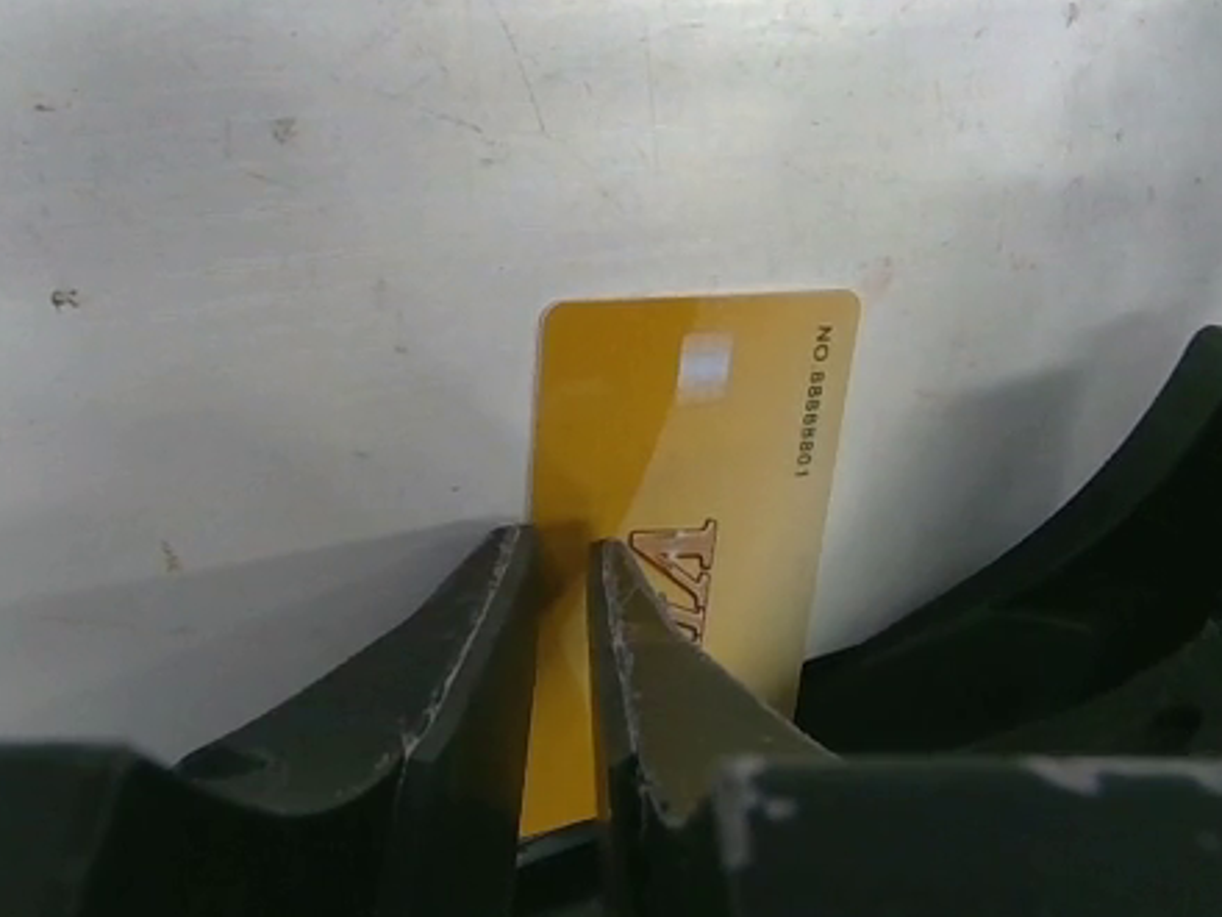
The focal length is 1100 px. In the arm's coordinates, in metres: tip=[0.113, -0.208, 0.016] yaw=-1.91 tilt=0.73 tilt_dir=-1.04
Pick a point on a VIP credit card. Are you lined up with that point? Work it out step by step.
VIP credit card: at (690, 412)
Where the gripper would land, going straight down: (541, 544)
Offset right in the image: about 0.023 m
Offset up in the image: about 0.016 m
Image right, in the arm's axes = (cos(yaw), sin(yaw)) = (cos(-1.91), sin(-1.91)) = (-0.333, -0.943)
Image up, in the arm's axes = (-sin(yaw), cos(yaw)) = (0.943, -0.333)
Move = offset right * image right + offset up * image up = 0.023 * (-0.333, -0.943) + 0.016 * (0.943, -0.333) = (0.007, -0.027) m
Target = tip + move = (0.113, -0.208) + (0.007, -0.027) = (0.120, -0.235) m
Length of the move = sqrt(0.007^2 + (-0.027)^2) = 0.028 m
Lined up (within 0.02 m)? 0.028 >= 0.02, so no
